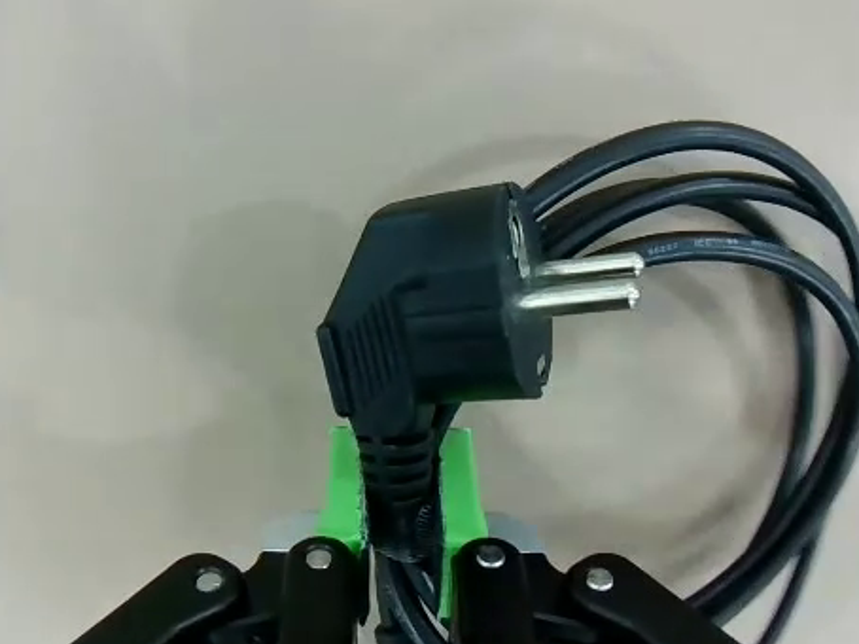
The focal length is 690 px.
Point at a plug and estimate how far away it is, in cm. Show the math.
Pixel: (449, 298)
Endpoints: (350, 265), (504, 398)
Apparent span = sqrt((504 - 350)^2 + (398 - 265)^2) = 203 px
Actual span: about 3.5 cm
Depth = focal length * actual span / apparent span = 690 * 3.5 / 203 = 11.9 cm
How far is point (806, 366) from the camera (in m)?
0.172
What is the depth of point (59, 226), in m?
0.170
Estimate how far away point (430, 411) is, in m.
0.124
